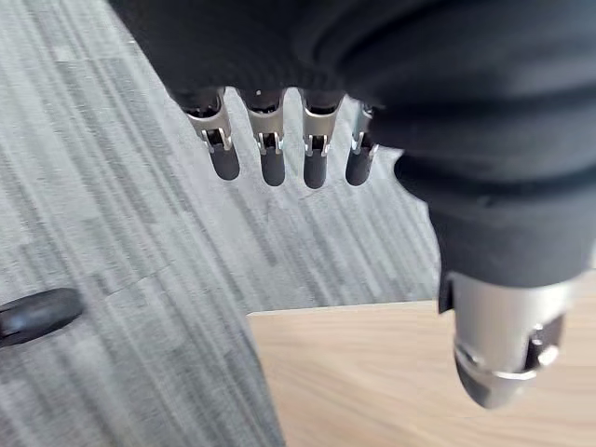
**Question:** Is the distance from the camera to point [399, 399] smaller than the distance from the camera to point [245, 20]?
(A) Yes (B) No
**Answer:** B

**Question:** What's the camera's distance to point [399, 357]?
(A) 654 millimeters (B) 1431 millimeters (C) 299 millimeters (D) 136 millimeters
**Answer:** C

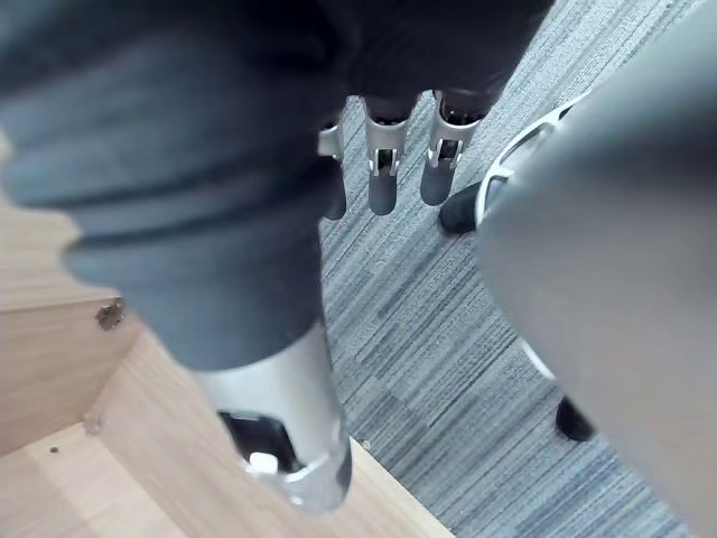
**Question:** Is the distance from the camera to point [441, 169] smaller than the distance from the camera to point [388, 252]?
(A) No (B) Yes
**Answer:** B

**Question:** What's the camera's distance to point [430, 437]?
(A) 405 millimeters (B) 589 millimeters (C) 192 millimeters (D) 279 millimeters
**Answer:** B

